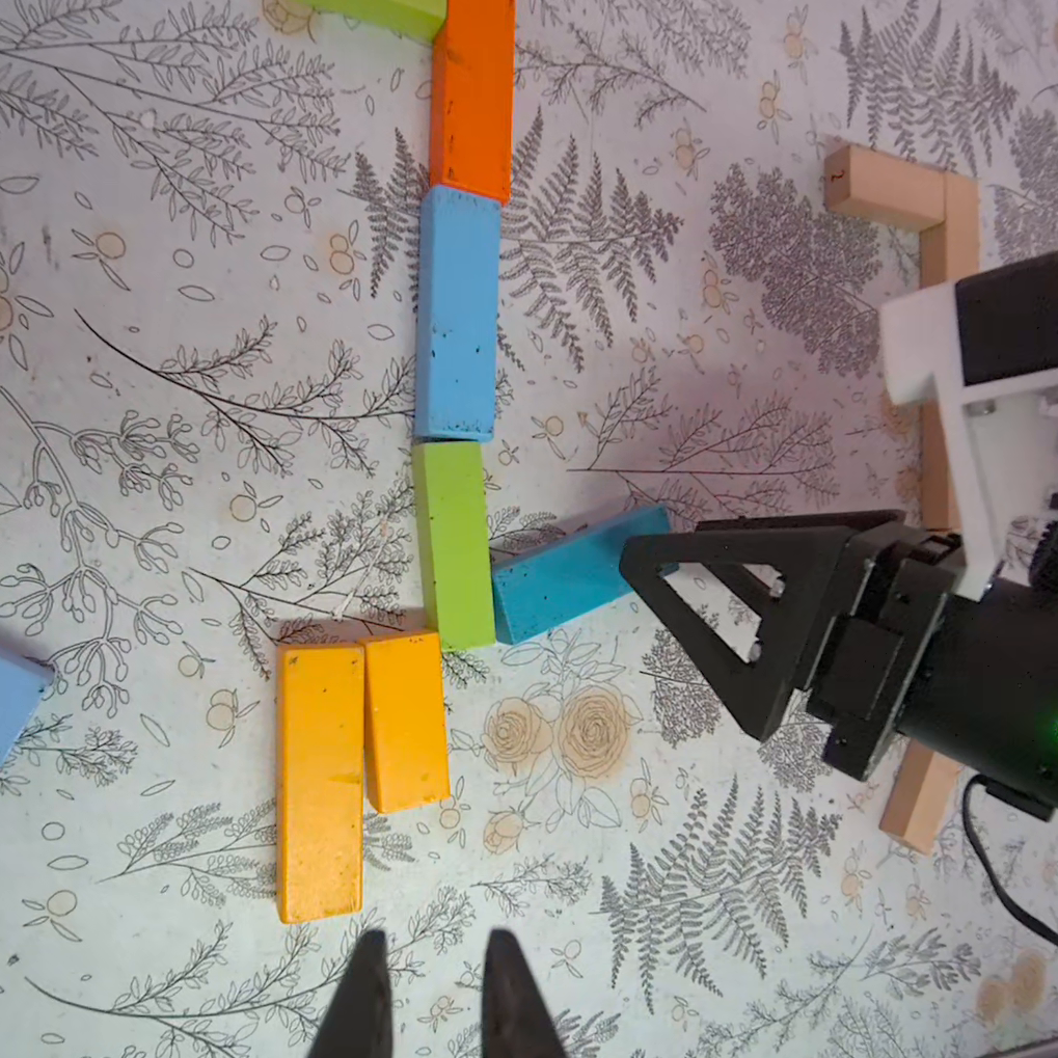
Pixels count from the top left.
- width of the yellow block at (x=320, y=674) in m? Answer in a sentence.
- Side to side, the width of the yellow block at (x=320, y=674) is about 0.028 m.
- I want the one farther from the camera, the light blue block at (x=555, y=582) or the yellow block at (x=320, y=674). Answer in a sentence.
- Depth comparison of the light blue block at (x=555, y=582) and the yellow block at (x=320, y=674): the farther is the light blue block.
